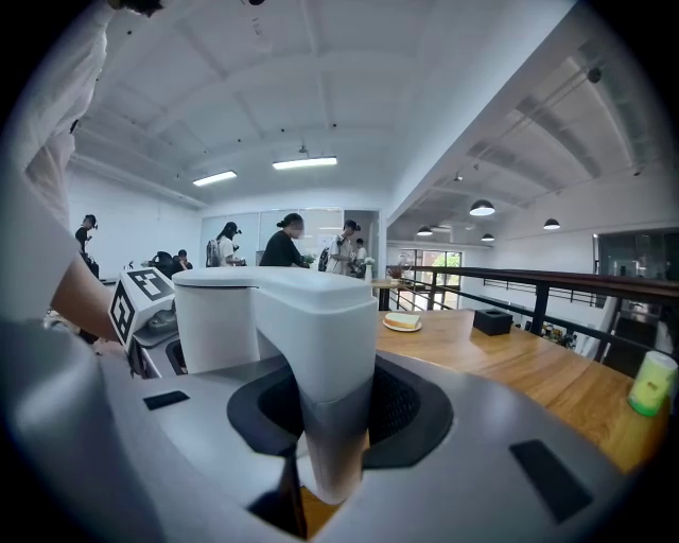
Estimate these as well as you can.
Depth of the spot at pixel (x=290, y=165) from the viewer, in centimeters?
267.6 cm.

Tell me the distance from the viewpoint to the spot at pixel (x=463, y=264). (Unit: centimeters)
The spot at pixel (x=463, y=264) sits about 604.5 cm away.

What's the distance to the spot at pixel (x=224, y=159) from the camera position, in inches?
Roughly 116.2 in from the viewpoint.

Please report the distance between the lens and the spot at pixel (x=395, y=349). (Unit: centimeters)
Maybe 43.2 cm.

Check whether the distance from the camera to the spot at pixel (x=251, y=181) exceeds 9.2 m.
No.

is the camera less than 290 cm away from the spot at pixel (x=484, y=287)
No.

